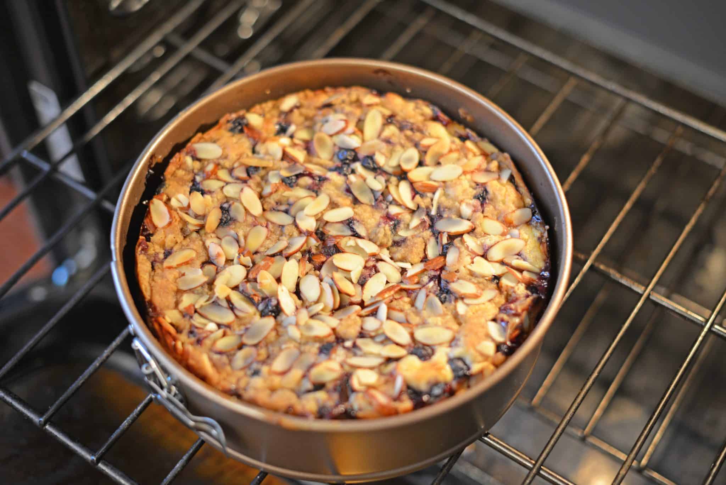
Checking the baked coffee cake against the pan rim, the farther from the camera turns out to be the baked coffee cake.
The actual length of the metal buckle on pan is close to 7cm.
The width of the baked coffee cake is 21cm.
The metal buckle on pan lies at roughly 49cm from the camera.
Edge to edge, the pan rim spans 22cm.
